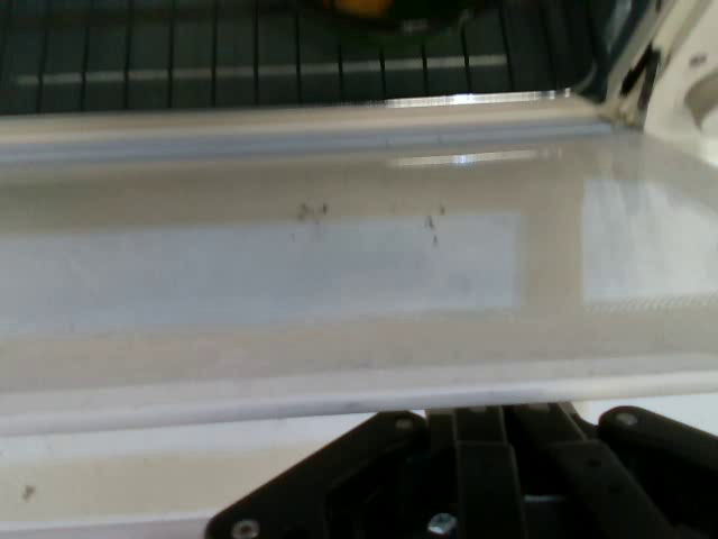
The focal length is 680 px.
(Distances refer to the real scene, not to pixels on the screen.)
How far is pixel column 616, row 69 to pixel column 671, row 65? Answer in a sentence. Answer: I get 1.1 inches.
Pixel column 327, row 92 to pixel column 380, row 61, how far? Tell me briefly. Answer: ~1.5 inches
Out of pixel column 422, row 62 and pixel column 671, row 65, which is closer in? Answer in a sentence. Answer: That would be pixel column 671, row 65.
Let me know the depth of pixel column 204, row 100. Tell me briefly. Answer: Maybe 15.4 inches.
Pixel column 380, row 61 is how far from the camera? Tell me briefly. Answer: Depth: 15.8 inches.
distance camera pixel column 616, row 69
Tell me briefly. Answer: Maybe 13.3 inches.
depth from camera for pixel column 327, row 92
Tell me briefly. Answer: 15.5 inches or so.
